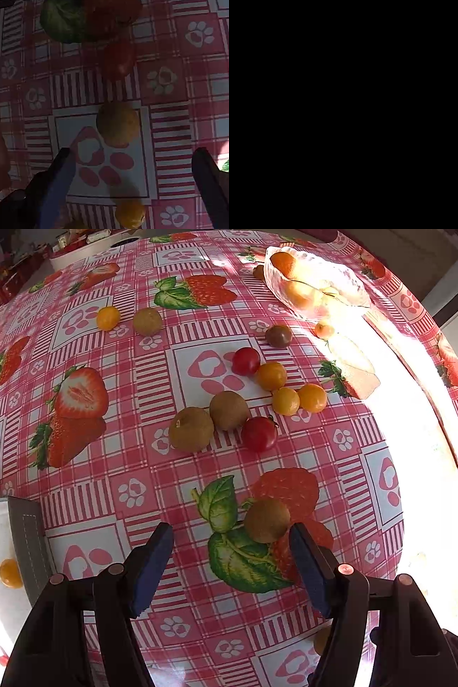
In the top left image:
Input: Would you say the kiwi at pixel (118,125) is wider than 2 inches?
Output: No
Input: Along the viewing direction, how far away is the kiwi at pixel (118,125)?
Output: About 12.3 centimeters
